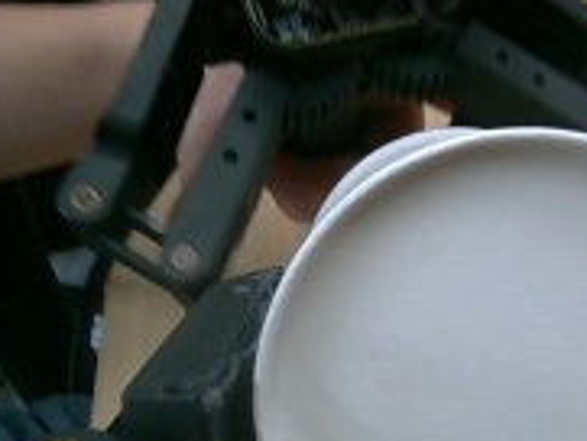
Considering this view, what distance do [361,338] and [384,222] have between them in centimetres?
1.2

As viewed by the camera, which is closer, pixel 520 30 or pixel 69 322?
pixel 520 30

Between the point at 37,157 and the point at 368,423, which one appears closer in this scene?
the point at 368,423

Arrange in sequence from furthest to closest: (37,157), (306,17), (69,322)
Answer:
(69,322) → (37,157) → (306,17)

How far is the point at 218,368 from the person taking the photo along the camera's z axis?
0.245 feet

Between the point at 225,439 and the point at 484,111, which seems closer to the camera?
the point at 225,439

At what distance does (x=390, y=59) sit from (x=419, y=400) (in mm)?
107

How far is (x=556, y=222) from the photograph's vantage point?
6.9 centimetres

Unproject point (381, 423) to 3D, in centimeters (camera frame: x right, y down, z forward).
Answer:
(0.9, 2.1, 7.3)

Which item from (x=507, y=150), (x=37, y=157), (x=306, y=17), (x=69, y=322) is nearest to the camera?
(x=507, y=150)

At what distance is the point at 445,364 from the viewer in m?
0.071

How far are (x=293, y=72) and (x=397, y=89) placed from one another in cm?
2.6

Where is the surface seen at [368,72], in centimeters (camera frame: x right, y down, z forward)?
(1.8, -3.4, 16.6)

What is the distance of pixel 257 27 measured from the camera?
153 millimetres

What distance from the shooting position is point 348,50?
0.158 m

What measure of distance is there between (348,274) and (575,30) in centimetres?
12.3

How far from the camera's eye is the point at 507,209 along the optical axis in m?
0.070

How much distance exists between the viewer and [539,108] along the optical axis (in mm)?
156

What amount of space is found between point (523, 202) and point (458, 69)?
98 millimetres

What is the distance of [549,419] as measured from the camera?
0.069m

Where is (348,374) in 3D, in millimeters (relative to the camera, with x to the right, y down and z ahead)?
(6, 16, 73)

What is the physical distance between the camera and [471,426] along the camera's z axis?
0.232 feet
